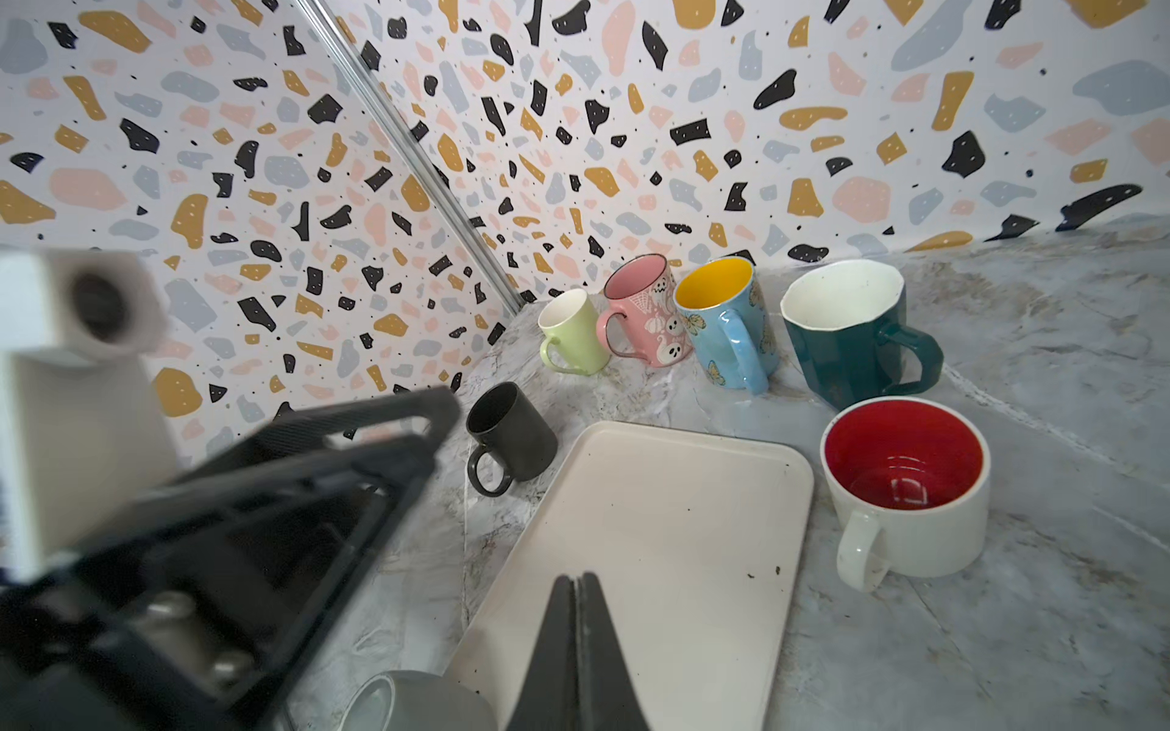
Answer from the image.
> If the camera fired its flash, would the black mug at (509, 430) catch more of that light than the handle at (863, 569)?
no
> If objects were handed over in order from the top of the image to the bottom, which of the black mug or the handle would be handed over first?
the black mug
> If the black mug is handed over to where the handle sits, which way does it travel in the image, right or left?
right
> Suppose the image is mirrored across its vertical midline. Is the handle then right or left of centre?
left
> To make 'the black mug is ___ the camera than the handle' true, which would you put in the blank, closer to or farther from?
farther from
